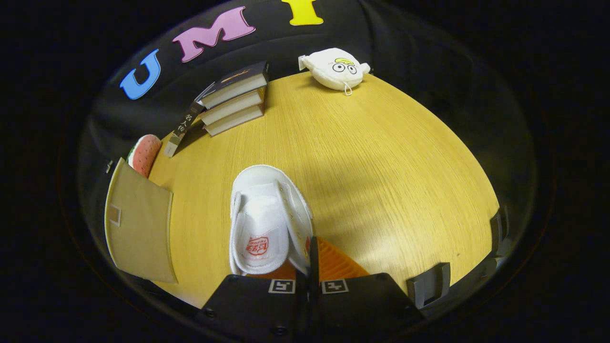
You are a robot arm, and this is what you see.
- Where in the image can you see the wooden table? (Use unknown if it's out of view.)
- [391, 157]
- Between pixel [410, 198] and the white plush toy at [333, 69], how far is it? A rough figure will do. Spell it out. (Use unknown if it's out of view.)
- Fourteen inches.
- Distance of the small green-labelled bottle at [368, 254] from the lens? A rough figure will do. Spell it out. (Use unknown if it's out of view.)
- unknown
